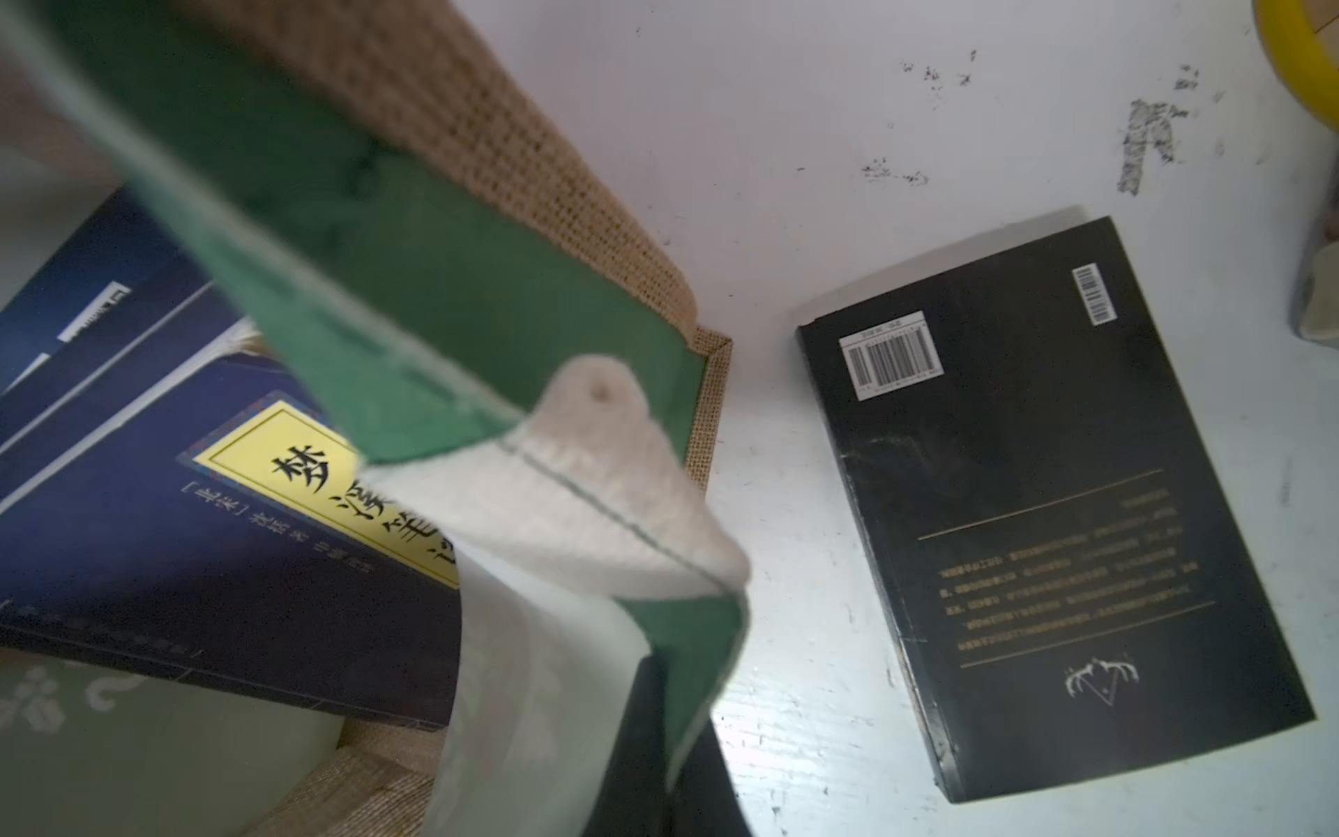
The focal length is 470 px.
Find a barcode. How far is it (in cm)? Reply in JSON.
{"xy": [1090, 283], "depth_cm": 21.0}
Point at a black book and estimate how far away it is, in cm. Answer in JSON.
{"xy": [1095, 652], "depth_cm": 19.8}
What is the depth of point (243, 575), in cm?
14.7
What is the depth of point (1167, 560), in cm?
19.7
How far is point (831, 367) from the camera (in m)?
0.22
